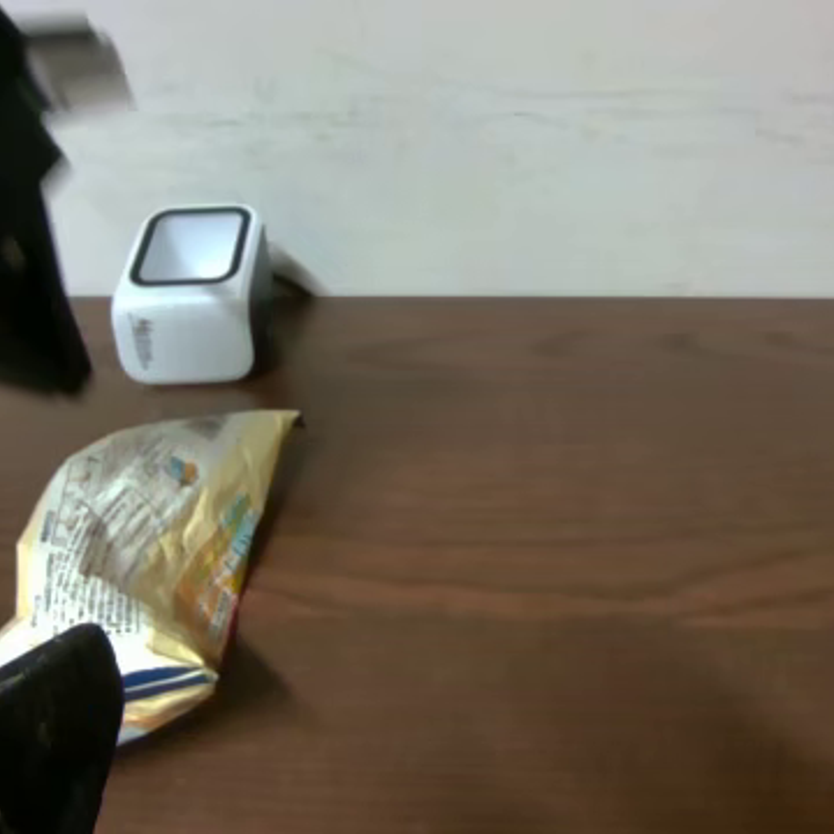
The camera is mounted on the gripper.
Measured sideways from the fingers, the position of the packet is 14.5cm left.
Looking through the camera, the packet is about 30.2cm away.
